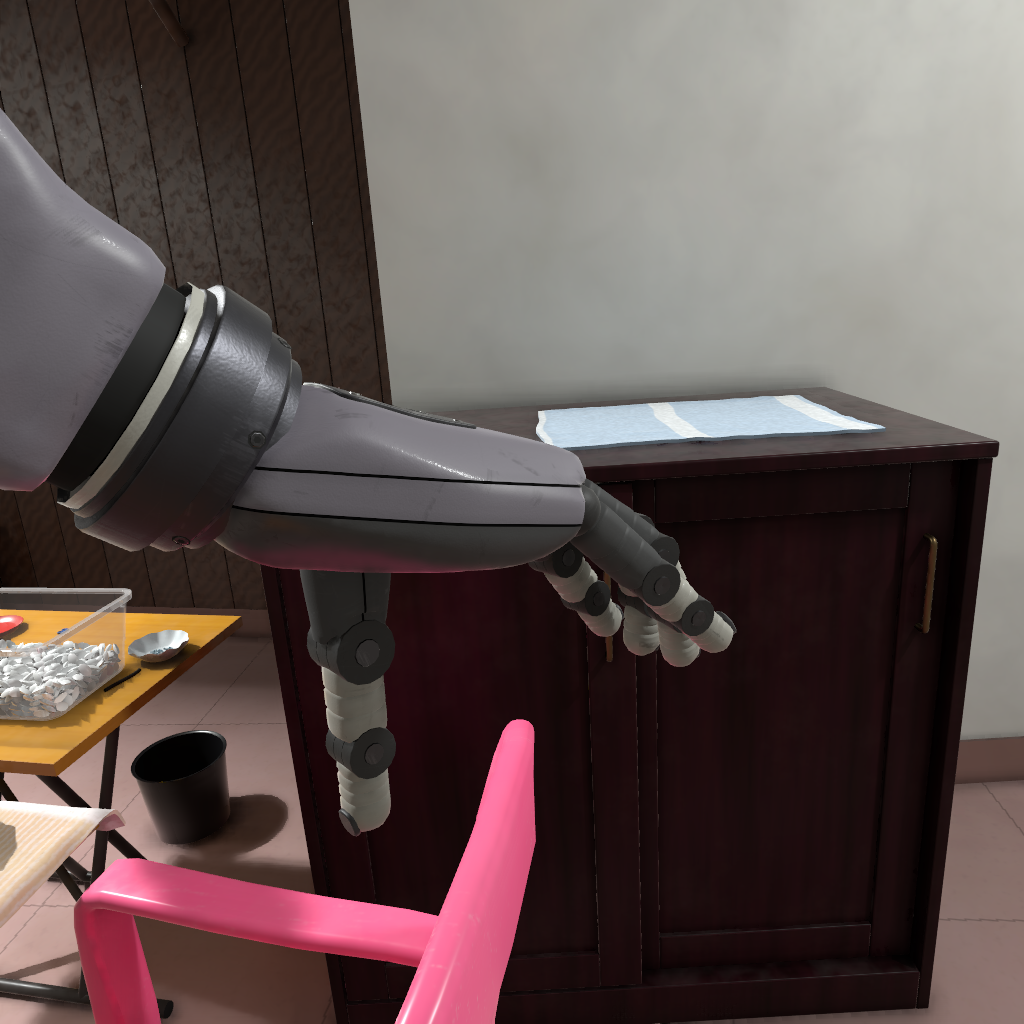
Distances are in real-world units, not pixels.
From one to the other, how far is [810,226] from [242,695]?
1.806 meters

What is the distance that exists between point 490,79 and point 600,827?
1132 mm

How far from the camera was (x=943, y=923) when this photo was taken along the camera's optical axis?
1.250 metres

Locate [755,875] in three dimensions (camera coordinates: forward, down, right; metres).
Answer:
(1.080, 0.514, 0.344)

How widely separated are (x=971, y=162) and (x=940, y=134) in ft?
0.233

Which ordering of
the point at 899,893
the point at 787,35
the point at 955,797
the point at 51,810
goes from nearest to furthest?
the point at 51,810 < the point at 899,893 < the point at 787,35 < the point at 955,797

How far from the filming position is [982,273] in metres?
1.299

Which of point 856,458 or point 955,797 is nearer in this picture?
point 856,458

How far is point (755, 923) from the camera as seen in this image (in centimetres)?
110.4

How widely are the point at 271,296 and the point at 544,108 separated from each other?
3.846ft

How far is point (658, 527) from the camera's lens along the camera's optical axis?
3.058ft

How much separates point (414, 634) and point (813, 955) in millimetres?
766

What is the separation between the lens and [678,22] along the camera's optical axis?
118.9cm

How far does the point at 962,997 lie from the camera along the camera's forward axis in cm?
112.3

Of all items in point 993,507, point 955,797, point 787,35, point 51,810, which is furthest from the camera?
point 955,797

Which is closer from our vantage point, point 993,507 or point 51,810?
point 51,810

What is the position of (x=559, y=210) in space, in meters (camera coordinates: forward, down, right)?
(1.264, -0.499, 0.079)

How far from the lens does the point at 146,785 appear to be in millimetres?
1501

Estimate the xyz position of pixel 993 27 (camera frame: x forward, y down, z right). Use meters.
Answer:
(1.195, -0.758, 0.753)

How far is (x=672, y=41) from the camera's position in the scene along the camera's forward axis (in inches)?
47.09

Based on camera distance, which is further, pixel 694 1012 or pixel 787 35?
pixel 787 35

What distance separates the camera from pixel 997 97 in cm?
122.3

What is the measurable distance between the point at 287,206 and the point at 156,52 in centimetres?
50.9
